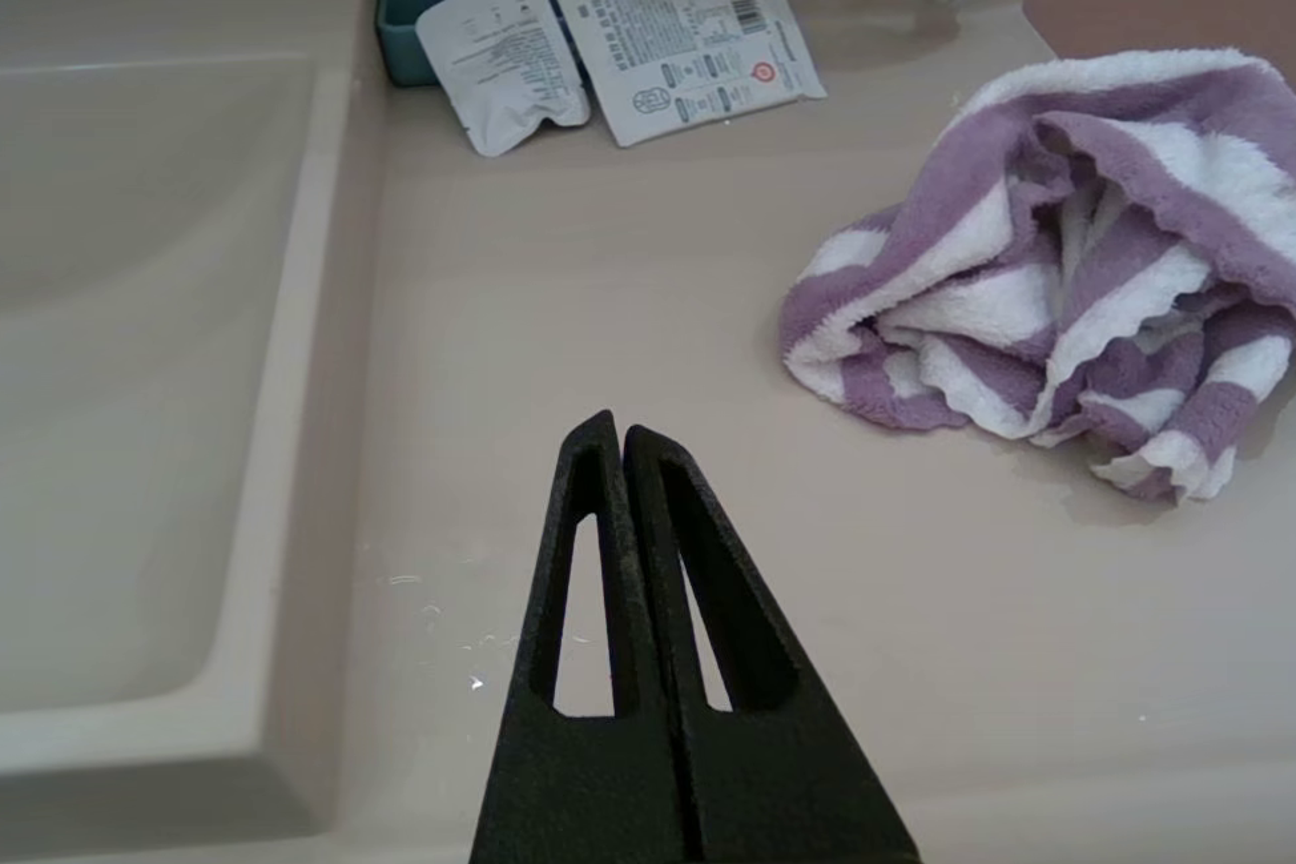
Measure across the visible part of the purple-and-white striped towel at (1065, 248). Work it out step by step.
Real span ≈ 13.3 cm
Opposite edges: (948, 129), (1243, 431)
Span in the image = sqrt((1243 - 948)^2 + (431 - 129)^2) = 422 px
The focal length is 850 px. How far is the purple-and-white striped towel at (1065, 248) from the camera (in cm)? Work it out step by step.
Distance = focal length * real span / span in the image = 850 * 13.3 / 422 = 26.8 cm
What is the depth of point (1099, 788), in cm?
22.8
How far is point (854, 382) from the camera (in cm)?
30.1
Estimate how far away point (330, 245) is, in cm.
29.2
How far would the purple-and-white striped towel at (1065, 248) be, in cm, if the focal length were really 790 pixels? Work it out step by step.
Distance = focal length * real span / span in the image = 790 * 13.3 / 422 = 24.9 cm
